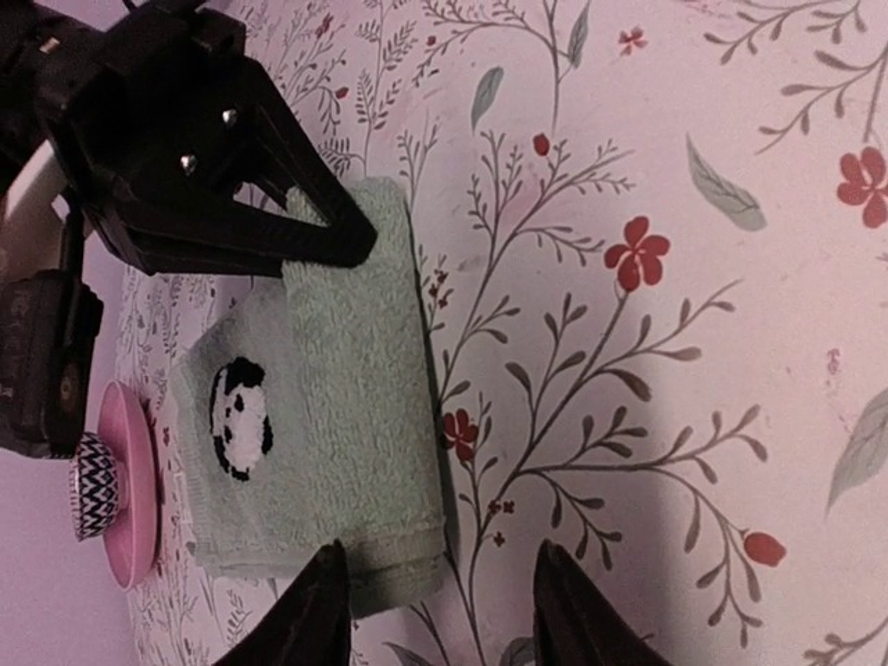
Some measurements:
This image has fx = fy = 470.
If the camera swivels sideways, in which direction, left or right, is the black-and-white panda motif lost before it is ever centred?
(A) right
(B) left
A
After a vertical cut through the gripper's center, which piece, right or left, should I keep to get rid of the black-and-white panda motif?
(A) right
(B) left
A
